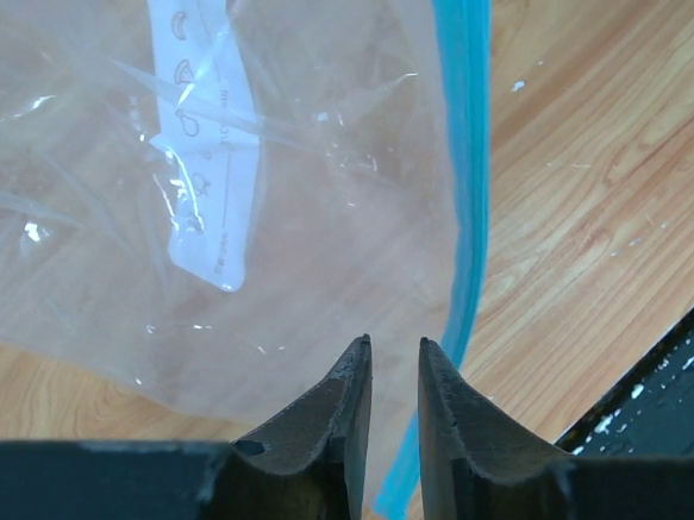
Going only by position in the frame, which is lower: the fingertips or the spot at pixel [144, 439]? In the frame, the spot at pixel [144, 439] appears lower than the fingertips.
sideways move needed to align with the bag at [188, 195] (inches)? Should be 4 inches to the left.
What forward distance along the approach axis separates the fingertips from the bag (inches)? 4 inches more.
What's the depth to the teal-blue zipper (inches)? Looks like 10 inches.
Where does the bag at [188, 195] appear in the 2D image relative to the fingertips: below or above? The bag at [188, 195] appears above the fingertips in the 2D image.
